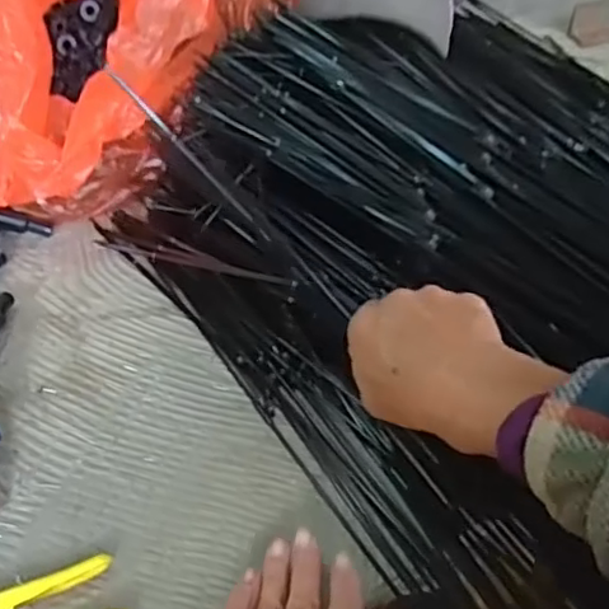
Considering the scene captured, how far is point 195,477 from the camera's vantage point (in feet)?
1.495

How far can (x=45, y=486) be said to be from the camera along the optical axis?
44.5 centimetres

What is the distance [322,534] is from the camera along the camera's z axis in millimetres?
433

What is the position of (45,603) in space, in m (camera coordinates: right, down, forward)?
(-0.142, 0.163, 0.383)

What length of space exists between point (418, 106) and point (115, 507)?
360 millimetres

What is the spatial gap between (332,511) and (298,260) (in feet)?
0.602

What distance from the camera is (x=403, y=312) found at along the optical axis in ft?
1.292

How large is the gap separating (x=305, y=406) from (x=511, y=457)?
7.87 inches

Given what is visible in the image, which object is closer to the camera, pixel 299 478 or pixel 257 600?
pixel 257 600

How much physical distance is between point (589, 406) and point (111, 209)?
1.526ft

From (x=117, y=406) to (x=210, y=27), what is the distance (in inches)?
14.19

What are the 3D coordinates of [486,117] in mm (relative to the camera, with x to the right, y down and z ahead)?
(131, -136, 589)

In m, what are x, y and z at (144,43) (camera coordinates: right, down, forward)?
(-0.145, -0.230, 0.673)

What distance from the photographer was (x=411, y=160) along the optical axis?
1.793ft

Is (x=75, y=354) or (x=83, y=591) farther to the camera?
(x=75, y=354)

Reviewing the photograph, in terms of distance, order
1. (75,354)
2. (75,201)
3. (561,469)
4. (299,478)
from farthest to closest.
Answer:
1. (75,201)
2. (75,354)
3. (299,478)
4. (561,469)

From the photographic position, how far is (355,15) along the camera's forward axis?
64.3cm

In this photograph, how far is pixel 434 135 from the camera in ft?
1.822

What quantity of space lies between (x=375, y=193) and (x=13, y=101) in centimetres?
28.9

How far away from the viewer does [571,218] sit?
523 millimetres

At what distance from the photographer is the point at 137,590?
0.396 metres

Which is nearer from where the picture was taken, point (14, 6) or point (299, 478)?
point (299, 478)

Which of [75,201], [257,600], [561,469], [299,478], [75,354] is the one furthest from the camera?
[75,201]
